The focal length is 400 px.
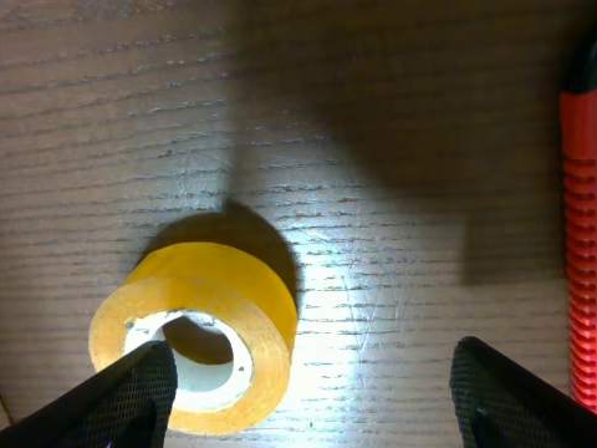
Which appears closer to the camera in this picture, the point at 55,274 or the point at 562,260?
the point at 562,260

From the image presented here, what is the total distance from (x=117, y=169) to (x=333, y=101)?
6.0 cm

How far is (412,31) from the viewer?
0.088m

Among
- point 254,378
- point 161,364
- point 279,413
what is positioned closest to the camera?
point 161,364

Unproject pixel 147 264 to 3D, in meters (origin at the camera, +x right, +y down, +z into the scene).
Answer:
(-0.040, 0.011, 0.110)

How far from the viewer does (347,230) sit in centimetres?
10.8

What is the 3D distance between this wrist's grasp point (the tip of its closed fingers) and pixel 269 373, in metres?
0.018

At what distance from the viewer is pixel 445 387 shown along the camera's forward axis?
12.6 cm

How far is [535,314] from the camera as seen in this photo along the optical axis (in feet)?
0.367

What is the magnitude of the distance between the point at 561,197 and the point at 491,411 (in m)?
0.056

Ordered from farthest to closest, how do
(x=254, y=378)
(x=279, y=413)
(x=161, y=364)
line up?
(x=279, y=413) → (x=254, y=378) → (x=161, y=364)

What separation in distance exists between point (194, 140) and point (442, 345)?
0.092 m

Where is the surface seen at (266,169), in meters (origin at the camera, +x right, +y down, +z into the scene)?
(-0.008, -0.014, 0.105)

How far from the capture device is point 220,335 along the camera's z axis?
0.127 m

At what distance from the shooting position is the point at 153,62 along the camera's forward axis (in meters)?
0.097

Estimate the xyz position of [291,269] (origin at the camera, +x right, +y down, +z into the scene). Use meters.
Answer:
(-0.002, 0.013, 0.115)

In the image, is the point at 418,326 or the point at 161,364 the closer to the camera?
the point at 161,364

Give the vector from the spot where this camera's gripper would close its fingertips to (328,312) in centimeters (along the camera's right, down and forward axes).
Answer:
(0.6, -0.8, 2.5)

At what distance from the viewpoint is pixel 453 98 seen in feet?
0.302

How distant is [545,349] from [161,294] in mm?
110

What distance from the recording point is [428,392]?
12.7 cm

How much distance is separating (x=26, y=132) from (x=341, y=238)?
8.8 centimetres

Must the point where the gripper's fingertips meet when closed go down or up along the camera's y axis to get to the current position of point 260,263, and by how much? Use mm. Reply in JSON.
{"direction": "up", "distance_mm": 24}

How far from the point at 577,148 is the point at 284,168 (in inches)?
2.64

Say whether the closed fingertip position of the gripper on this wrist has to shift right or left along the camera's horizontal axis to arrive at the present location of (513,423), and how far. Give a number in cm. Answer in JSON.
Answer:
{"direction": "right", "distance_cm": 3.4}

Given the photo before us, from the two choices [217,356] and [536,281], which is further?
[217,356]

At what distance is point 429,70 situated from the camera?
90 mm
